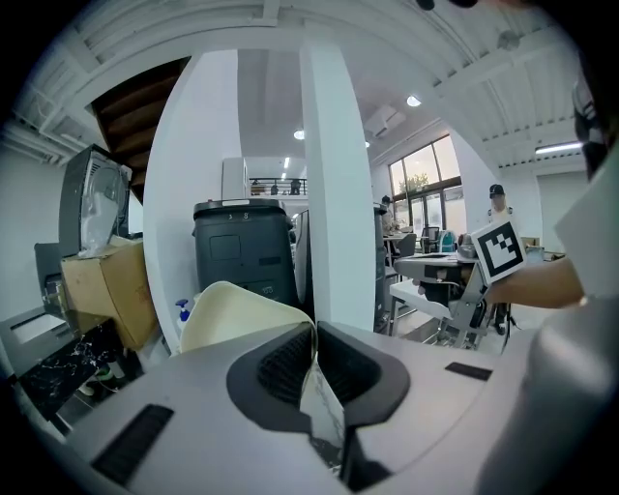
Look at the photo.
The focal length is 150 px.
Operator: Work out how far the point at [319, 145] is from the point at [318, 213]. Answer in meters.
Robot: approx. 0.263 m
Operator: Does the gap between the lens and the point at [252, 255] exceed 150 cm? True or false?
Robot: false
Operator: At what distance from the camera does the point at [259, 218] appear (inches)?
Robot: approx. 29.4 in
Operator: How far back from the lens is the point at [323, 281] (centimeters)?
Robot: approx. 58.7 cm
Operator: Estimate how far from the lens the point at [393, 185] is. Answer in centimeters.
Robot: approx. 567.5 cm
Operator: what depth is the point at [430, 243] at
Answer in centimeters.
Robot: approx. 278.4 cm
